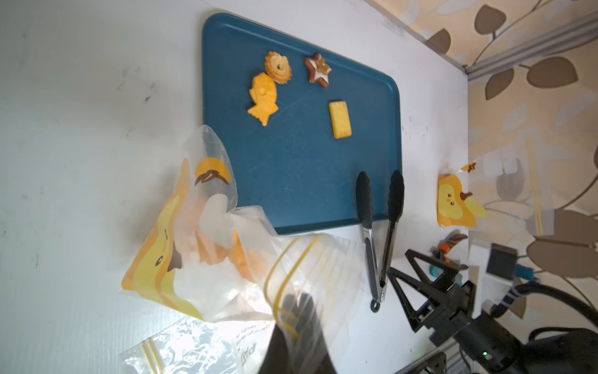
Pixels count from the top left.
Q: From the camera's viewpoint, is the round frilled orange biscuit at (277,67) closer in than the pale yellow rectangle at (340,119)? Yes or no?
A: Yes
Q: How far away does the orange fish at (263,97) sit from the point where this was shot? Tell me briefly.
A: Approximately 27.2 cm.
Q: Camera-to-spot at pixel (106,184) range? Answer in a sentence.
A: It's roughly 20.9 cm from the lens.
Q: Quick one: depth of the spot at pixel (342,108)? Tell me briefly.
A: Maybe 34.9 cm.
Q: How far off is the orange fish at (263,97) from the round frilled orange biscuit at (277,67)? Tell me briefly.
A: Around 5.7 cm.
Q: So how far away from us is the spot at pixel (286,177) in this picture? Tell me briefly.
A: 30.5 cm or so.
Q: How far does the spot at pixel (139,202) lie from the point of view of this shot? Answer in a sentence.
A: I'd say 22.2 cm.
